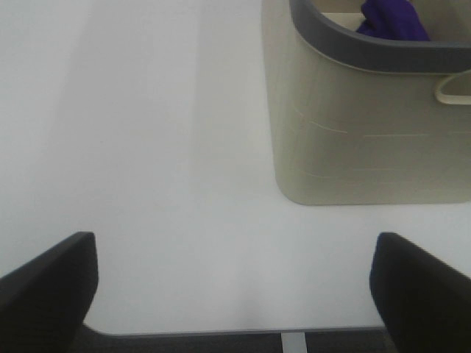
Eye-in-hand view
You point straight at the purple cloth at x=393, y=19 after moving 18.5 centimetres right and 7.4 centimetres up.
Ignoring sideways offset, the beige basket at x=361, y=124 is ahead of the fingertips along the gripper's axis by 13.1 centimetres.
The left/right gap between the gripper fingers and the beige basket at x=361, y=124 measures 8.4 centimetres right.
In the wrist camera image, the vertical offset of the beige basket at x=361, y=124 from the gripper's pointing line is 1.0 centimetres up.
